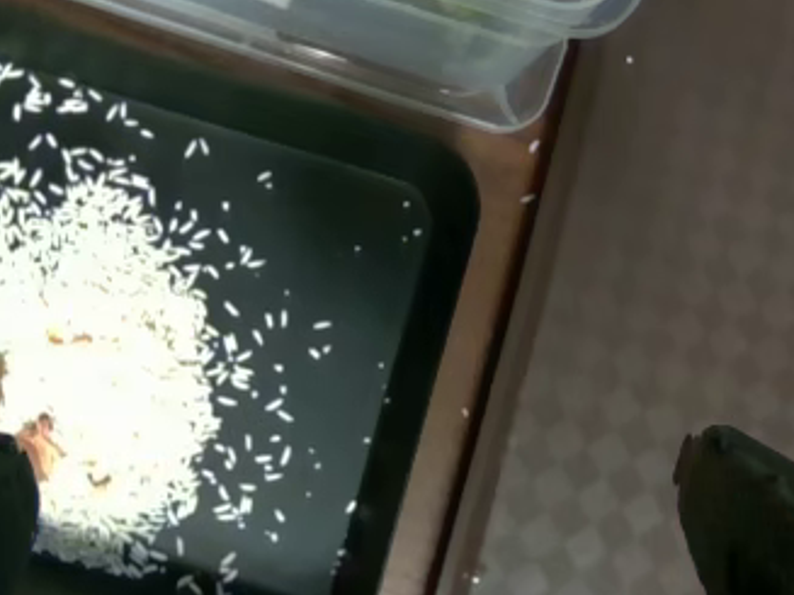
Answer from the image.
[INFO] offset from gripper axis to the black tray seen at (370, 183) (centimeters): right by 0.8, down by 6.1
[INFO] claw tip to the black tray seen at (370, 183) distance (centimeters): 21.7
